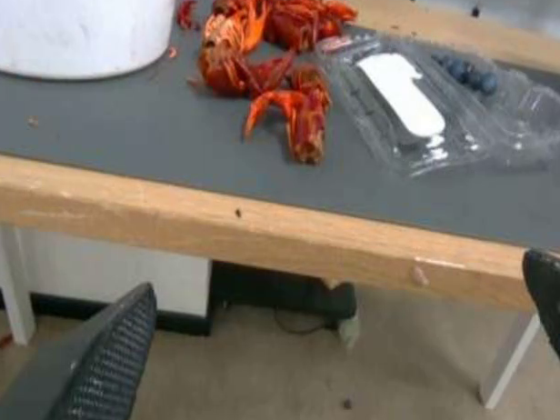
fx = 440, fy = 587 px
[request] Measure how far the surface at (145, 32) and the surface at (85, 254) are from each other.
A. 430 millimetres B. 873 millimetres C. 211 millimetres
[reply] B
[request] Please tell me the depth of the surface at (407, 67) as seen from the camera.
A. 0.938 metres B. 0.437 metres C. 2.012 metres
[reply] B
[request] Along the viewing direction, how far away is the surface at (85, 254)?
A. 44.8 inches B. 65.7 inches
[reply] A
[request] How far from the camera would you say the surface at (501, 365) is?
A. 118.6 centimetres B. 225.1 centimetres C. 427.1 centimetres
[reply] A
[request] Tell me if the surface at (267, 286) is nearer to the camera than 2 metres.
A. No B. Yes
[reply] B
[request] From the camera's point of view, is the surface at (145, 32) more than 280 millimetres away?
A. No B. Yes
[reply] B
